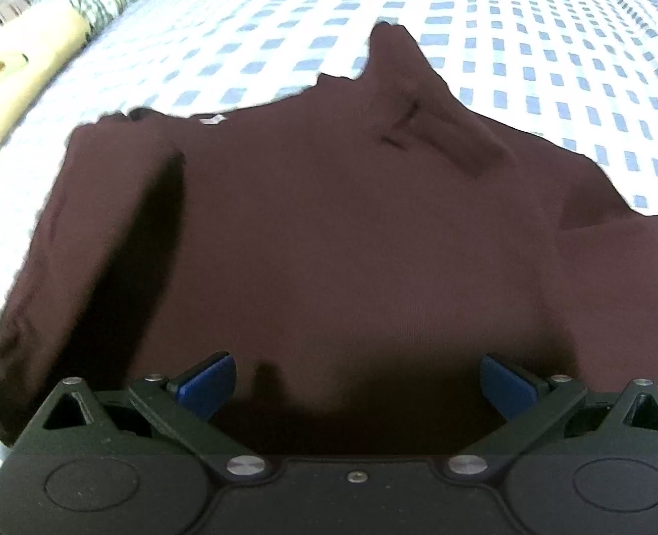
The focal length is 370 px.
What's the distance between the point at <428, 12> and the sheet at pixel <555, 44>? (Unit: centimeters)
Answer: 15.8 centimeters
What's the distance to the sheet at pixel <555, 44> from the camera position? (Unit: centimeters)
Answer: 31.1 centimeters
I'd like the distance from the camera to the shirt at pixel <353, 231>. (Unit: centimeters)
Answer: 20.8 centimeters
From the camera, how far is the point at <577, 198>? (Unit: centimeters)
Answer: 18.7 centimeters
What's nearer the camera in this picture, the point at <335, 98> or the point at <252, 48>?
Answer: the point at <335, 98>
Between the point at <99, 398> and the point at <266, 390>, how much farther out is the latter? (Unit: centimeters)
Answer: 10.0 centimeters
